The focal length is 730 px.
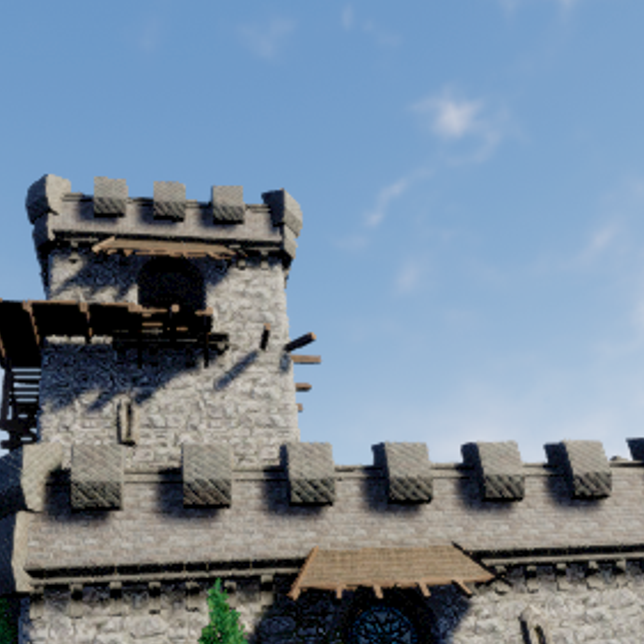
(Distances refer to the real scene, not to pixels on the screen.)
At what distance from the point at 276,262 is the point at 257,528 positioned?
15707 millimetres

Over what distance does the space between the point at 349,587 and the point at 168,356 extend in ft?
45.0

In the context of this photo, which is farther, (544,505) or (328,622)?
(544,505)

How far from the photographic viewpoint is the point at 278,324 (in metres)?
31.4

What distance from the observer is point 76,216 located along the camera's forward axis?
31.9 metres

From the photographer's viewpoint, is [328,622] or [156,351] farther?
[156,351]

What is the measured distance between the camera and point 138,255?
3202 centimetres

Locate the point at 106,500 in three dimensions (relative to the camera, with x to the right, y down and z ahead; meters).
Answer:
(-5.86, 4.91, 19.28)

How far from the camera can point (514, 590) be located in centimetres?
2091

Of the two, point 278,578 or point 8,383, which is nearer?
point 278,578

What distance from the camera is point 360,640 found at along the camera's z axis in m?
19.9

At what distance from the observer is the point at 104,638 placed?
17870 mm

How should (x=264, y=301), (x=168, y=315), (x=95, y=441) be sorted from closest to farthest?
(x=95, y=441)
(x=168, y=315)
(x=264, y=301)

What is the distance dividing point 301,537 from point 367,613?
3083 mm

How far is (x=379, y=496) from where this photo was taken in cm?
2137

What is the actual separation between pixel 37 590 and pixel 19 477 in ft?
9.92

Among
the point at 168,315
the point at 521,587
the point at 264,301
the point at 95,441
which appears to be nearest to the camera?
the point at 521,587

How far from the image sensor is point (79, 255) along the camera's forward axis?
31.4 m

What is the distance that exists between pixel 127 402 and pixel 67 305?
416cm

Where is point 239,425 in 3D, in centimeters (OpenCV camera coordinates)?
(-325, 415, 2827)

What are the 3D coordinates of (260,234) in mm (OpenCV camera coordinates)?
(-2783, -3614, 33401)

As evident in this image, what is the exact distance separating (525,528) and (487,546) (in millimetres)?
1495

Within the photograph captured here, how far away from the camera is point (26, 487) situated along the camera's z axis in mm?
18994
